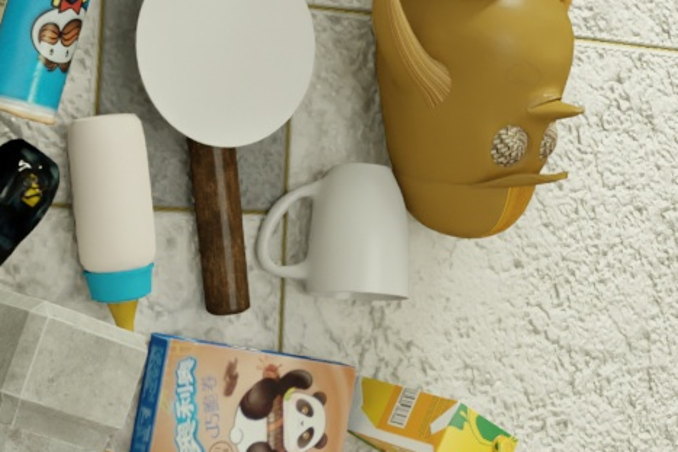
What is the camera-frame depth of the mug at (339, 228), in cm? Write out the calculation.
Edge pixels: (256, 235), (409, 234)
True size parallel to the image plane ≈ 10.7 cm
Size in pixels = sqrt((409 - 256)^2 + (235 - 234)^2) = 153 px
Focal length ≈ 1330 px
Depth = focal length * true size / size in pixels = 1330 * 10.7 / 153 = 93.0 cm
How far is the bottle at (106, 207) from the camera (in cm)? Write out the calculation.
Edge pixels: (103, 114), (124, 329)
True size parallel to the image plane ≈ 13.9 cm
Size in pixels = sqrt((124 - 103)^2 + (329 - 114)^2) = 216 px
Depth = focal length * true size / size in pixels = 1330 * 13.9 / 216 = 85.6 cm
